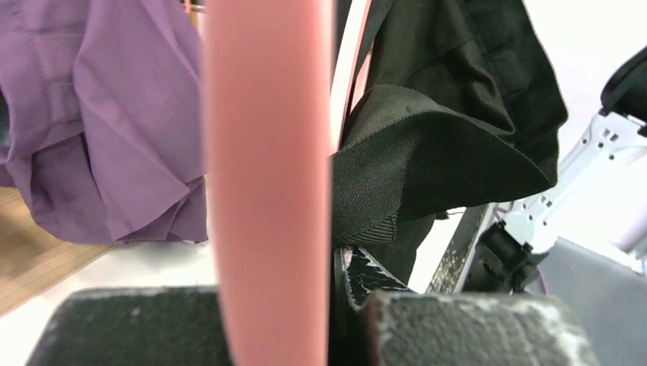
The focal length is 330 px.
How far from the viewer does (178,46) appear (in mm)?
329

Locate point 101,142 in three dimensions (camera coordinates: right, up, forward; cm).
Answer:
(-23.6, 4.4, 33.8)

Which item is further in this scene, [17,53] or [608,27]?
[608,27]

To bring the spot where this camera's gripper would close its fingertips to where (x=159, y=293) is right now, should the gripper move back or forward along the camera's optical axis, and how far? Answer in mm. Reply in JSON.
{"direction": "back", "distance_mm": 116}

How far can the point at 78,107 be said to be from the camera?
0.339 metres

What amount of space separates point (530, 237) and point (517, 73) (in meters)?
0.291

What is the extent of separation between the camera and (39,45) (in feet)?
0.979

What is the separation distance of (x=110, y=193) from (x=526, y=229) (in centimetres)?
53.9

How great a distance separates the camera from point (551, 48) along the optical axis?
584 millimetres

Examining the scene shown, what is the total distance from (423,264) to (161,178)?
0.458 m

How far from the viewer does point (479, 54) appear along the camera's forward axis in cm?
25.5

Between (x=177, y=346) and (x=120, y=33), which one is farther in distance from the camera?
(x=120, y=33)

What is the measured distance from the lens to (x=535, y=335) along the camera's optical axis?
30mm

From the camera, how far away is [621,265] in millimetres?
664

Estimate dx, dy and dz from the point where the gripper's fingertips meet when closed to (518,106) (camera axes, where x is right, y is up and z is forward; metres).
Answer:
(0.150, 0.079, 0.106)

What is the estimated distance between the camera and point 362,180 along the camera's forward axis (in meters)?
0.114

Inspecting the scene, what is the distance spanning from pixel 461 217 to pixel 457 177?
60.9cm

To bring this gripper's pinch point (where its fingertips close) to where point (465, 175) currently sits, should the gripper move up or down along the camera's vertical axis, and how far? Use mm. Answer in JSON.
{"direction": "up", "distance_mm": 23}

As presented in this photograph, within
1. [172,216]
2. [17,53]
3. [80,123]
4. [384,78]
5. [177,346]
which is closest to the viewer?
[177,346]

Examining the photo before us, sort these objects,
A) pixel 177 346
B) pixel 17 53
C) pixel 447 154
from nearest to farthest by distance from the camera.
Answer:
pixel 177 346 < pixel 447 154 < pixel 17 53

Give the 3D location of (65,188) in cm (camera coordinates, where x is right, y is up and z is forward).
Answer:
(-36.1, -0.6, 44.7)

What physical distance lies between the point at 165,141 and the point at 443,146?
332 millimetres

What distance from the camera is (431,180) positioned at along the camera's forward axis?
15.9cm

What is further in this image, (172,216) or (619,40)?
(619,40)

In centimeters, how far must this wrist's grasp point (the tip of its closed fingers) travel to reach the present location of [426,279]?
49.1

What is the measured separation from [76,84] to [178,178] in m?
0.141

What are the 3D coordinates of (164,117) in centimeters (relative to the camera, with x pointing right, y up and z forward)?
(-17.9, 7.4, 35.8)
